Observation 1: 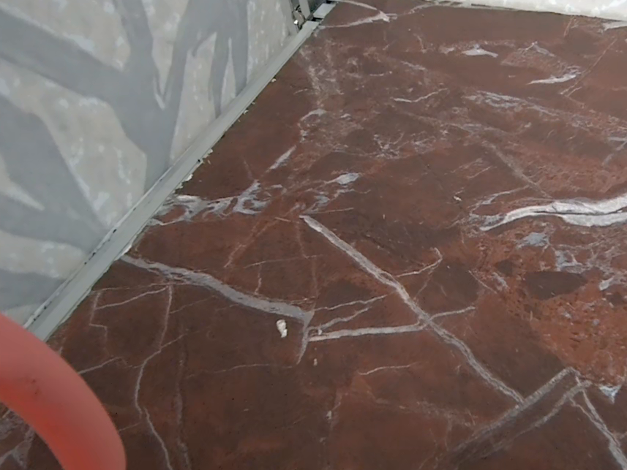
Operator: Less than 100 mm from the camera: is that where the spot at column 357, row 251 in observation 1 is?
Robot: No.
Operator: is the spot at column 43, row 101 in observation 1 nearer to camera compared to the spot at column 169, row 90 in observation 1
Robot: Yes.
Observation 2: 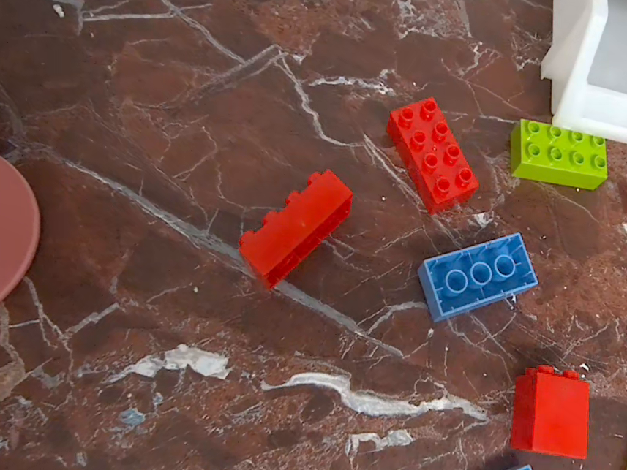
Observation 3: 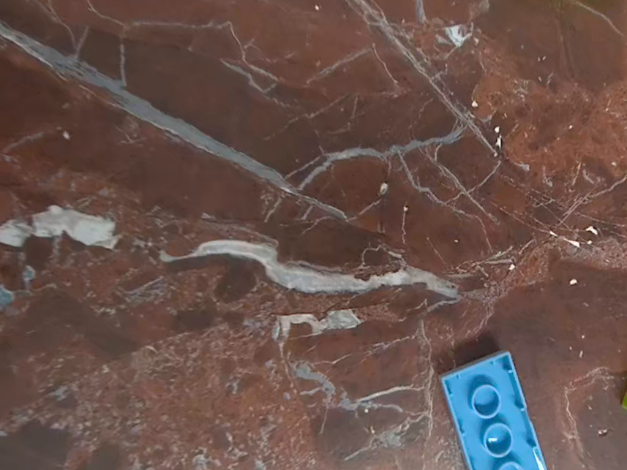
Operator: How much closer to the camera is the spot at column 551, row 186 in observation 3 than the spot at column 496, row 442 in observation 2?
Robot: 48 mm.
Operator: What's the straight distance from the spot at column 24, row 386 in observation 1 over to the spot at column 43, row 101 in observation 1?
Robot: 214 mm.
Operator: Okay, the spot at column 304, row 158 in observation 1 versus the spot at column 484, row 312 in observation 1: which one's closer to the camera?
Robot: The spot at column 484, row 312 in observation 1.
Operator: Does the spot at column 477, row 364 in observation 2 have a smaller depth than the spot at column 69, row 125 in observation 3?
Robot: No.
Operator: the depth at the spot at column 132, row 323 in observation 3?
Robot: 227 mm.
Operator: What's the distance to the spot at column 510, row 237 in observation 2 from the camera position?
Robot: 277 mm.
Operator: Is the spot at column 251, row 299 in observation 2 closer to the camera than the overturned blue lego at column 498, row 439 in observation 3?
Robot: No.
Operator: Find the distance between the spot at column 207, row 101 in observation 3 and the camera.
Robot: 237 mm.
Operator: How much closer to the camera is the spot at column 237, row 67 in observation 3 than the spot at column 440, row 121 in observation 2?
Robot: 70 mm.
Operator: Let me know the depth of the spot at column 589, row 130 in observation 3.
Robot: 218 mm.
